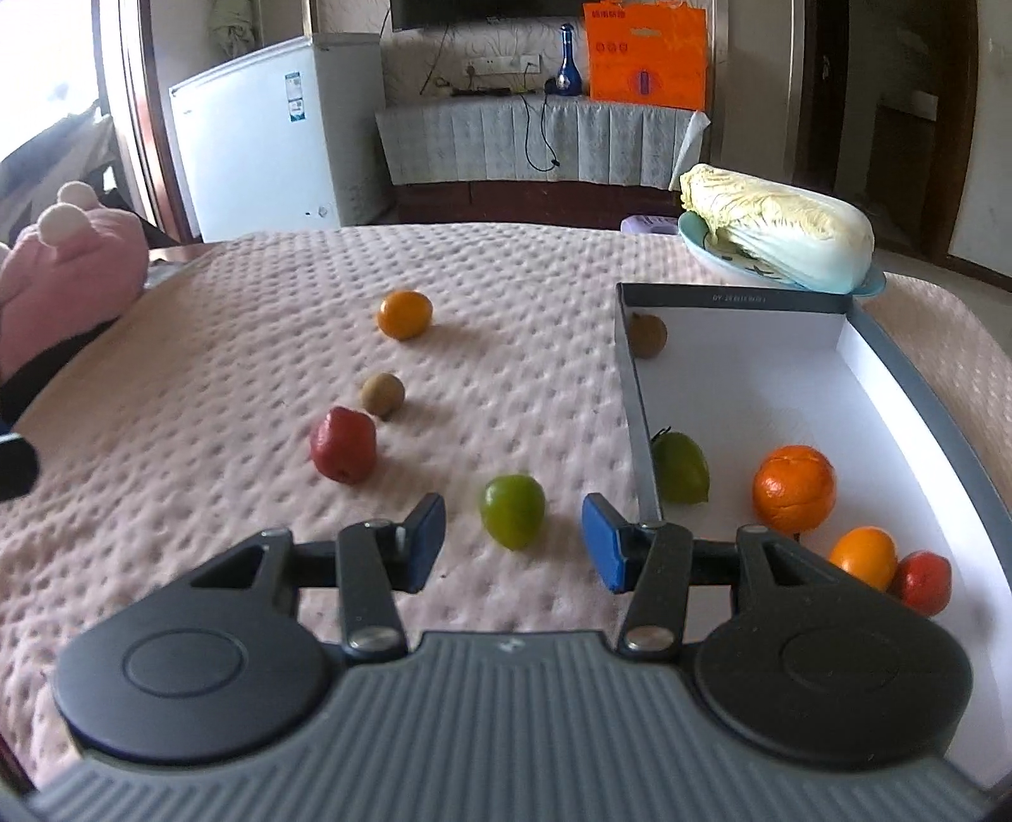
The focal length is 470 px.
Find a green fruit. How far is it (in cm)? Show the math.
Pixel: (511, 501)
Opposite edges: (480, 512), (544, 512)
Size in the image = 544 - 480 = 64 px
True size ~ 2.6 cm
Distance = focal length * true size / size in the image = 470 * 2.6 / 64 = 19.1 cm
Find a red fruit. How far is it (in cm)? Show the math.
Pixel: (342, 441)
Opposite edges: (343, 407), (343, 483)
Size in the image = 483 - 407 = 76 px
True size ~ 3.6 cm
Distance = focal length * true size / size in the image = 470 * 3.6 / 76 = 22.3 cm
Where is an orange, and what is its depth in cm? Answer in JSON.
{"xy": [796, 480], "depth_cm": 16.0}
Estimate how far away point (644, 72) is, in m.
1.264
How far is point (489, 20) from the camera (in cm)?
154.1
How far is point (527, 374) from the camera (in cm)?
27.7
